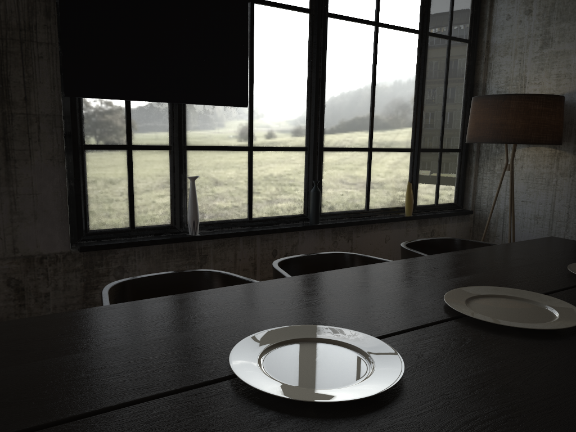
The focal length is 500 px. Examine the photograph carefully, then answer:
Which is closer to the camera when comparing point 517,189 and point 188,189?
point 188,189

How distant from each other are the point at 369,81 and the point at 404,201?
1.16 meters

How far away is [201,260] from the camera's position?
140 inches

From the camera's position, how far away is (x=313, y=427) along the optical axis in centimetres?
119

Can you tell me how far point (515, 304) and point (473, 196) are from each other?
10.4 ft

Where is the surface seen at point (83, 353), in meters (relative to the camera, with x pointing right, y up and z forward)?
(-0.64, -0.38, 1.56)

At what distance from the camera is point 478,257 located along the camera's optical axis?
9.78 feet

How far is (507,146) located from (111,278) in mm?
3362

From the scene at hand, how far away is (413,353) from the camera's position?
5.30 feet

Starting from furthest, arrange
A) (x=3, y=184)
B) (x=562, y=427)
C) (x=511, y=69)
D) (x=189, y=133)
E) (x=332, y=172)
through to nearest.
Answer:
(x=511, y=69)
(x=332, y=172)
(x=189, y=133)
(x=3, y=184)
(x=562, y=427)

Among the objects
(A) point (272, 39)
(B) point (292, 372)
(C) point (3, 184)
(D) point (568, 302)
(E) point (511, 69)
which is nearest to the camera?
(B) point (292, 372)

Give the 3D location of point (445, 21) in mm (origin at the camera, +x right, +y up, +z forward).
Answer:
(1448, 1943, 4591)

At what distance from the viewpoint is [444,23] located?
4593 mm

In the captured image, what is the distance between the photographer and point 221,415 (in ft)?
4.03

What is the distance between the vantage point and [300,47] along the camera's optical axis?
381 centimetres

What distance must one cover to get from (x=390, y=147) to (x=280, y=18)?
59.3 inches

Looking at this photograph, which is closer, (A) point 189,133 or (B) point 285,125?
(A) point 189,133

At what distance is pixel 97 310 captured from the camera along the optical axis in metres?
1.95

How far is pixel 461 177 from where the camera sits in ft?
16.6

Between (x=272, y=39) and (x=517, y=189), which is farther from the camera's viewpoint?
(x=517, y=189)

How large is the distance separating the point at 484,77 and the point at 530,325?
368cm

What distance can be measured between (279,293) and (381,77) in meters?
2.76

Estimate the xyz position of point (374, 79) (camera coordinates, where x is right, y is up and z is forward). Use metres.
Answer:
(0.74, 1.30, 4.25)
